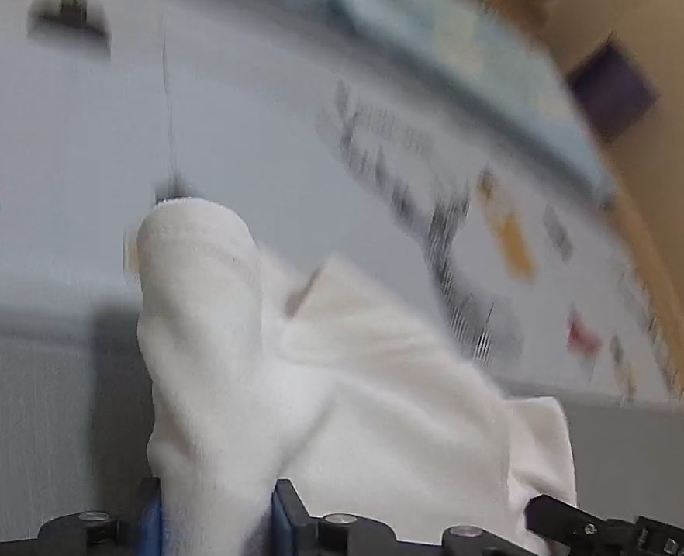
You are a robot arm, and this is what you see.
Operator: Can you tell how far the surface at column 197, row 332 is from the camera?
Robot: 166 millimetres
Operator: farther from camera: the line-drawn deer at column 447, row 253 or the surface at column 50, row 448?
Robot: the line-drawn deer at column 447, row 253
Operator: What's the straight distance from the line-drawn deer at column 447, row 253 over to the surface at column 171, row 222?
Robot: 307 millimetres
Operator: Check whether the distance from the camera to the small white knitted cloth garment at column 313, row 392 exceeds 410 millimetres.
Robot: no
